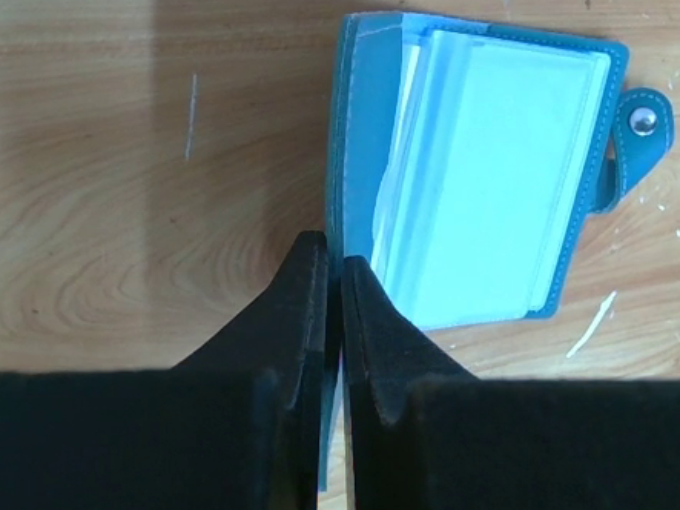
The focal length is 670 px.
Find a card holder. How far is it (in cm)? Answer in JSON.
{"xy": [482, 111], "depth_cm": 19.3}
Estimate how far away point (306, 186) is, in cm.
19.3
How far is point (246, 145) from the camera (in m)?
0.18
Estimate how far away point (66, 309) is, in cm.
17.3
